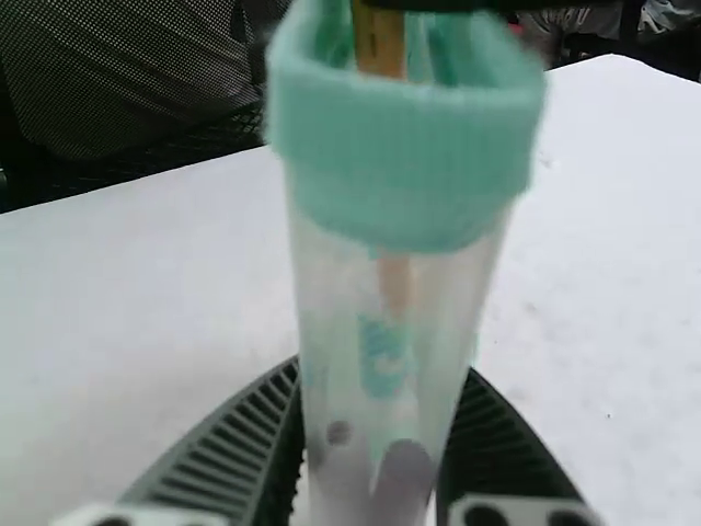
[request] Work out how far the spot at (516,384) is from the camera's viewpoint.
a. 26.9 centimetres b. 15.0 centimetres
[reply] a
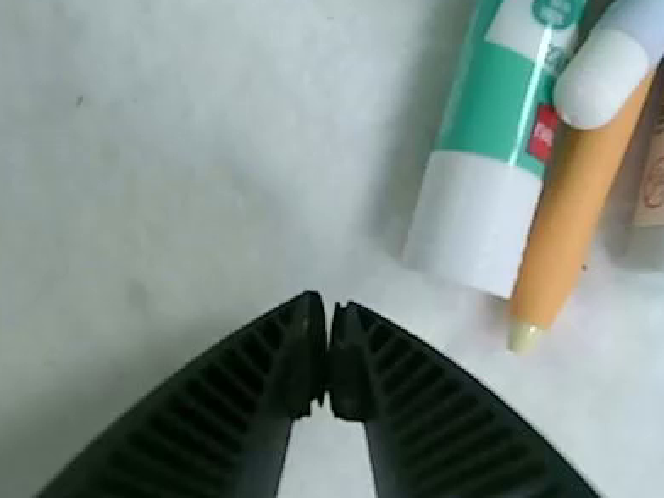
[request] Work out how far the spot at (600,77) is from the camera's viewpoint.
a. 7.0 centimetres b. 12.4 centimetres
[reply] b
